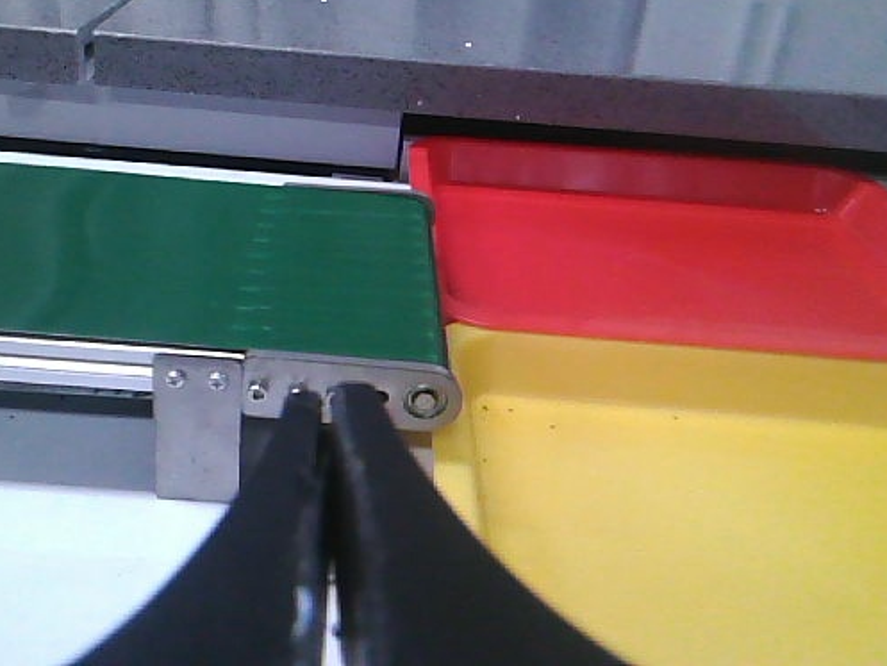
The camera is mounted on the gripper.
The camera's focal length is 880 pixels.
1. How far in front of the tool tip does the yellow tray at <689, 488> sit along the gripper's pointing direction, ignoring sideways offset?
20.9 centimeters
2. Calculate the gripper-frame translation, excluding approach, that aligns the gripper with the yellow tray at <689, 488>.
Right: 14.7 centimeters, down: 16.4 centimeters
